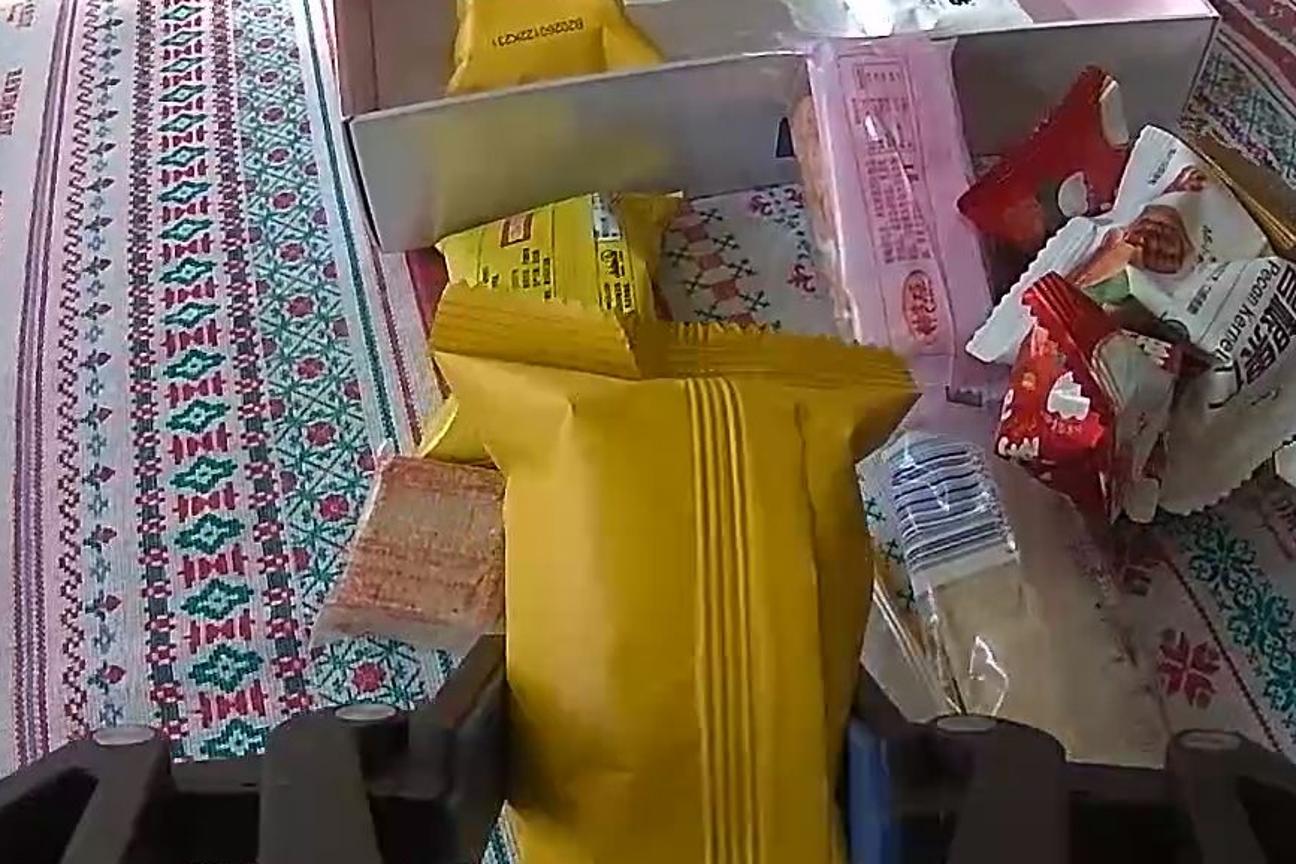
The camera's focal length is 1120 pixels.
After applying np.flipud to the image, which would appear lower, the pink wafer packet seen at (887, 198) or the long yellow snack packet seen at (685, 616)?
the pink wafer packet
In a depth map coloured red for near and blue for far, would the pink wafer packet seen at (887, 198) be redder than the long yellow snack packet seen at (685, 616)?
no
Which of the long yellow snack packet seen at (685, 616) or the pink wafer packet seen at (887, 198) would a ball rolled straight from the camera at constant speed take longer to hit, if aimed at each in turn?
the pink wafer packet
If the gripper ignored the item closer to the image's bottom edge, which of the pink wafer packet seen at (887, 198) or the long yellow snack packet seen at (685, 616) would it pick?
the pink wafer packet
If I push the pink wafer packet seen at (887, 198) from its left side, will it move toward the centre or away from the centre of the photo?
away from the centre
